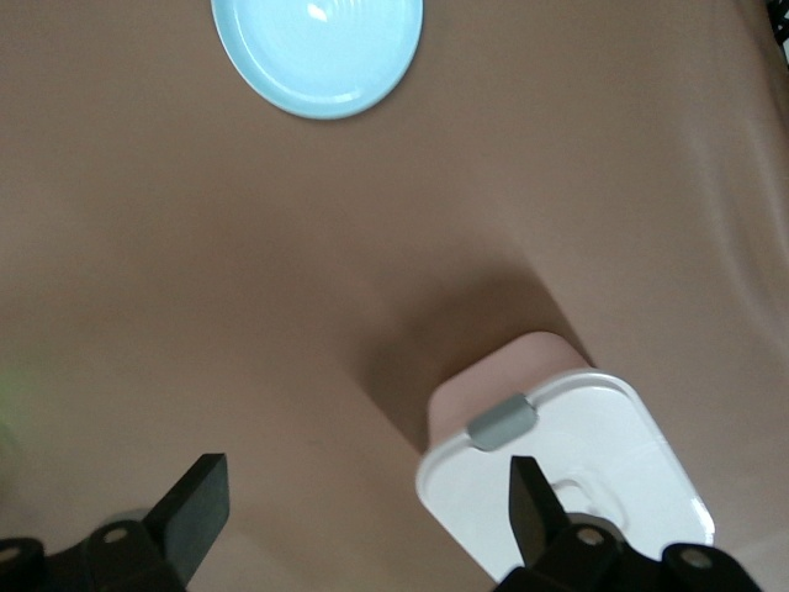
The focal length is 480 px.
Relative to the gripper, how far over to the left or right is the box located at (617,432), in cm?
Relative to the jaws, the side-to-side position of the box located at (617,432) is 22.2 centimetres to the right.
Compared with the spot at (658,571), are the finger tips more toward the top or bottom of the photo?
The finger tips are nearer the top of the photo than the spot at (658,571).
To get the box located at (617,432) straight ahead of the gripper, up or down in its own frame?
In the end effector's frame, pointing straight at the box located at (617,432) requires the gripper to move down.
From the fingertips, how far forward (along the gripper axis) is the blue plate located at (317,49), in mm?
To be level with the blue plate located at (317,49), the gripper must still advance 304 millimetres.
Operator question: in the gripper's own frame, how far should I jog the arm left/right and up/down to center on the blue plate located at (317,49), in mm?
The in-plane displacement from the gripper axis to the blue plate located at (317,49) amounts to 66 millimetres to the left and 271 millimetres up.
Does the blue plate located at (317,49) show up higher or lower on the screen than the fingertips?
The blue plate located at (317,49) is higher in the camera image.
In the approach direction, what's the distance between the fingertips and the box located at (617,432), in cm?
The box located at (617,432) lies ahead of the gripper tips, along the gripper axis, by 29.0 centimetres.
